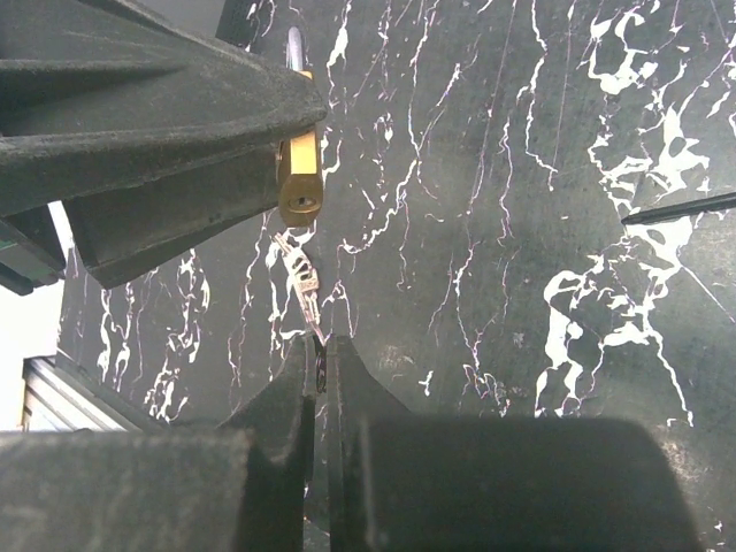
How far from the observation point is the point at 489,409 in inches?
11.40

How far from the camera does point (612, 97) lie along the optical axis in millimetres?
261

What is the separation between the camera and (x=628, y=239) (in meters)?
0.255

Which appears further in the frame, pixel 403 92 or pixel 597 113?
pixel 403 92

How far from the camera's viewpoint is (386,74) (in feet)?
1.107

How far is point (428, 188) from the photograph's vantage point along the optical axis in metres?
0.317

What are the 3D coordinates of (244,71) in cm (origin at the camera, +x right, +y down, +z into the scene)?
(-3.1, -5.1, 12.3)

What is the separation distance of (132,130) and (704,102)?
0.250m

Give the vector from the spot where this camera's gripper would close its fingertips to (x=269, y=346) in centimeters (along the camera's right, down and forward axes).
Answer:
(-5.9, 3.7, 24.1)

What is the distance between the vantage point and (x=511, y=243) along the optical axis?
287 mm

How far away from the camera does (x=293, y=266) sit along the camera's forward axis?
374mm

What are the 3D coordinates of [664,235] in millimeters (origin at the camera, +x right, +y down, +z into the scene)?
(140, -19, 246)

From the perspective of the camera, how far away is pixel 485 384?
0.291m

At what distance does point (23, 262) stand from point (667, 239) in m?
0.262

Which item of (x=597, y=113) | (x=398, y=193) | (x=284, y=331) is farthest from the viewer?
(x=284, y=331)

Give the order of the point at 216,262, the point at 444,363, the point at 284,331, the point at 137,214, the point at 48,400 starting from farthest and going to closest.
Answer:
the point at 48,400 → the point at 216,262 → the point at 284,331 → the point at 444,363 → the point at 137,214

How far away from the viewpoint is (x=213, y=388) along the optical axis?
42.6 cm

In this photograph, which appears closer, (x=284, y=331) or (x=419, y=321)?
(x=419, y=321)

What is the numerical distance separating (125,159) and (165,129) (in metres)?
0.012

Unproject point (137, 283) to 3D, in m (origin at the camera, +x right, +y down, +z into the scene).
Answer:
(-0.239, 0.008, 0.498)

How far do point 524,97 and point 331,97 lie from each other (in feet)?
0.466

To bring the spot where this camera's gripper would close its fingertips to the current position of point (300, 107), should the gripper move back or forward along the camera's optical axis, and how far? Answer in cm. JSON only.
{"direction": "back", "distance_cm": 2.5}

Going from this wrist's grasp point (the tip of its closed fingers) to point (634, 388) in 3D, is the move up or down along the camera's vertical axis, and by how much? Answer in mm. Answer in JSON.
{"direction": "down", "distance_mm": 35}

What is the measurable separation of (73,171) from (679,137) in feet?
0.843

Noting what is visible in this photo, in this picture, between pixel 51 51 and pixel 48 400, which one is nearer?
pixel 51 51

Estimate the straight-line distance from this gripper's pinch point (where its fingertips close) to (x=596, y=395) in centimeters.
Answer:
17.9

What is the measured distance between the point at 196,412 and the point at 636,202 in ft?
1.234
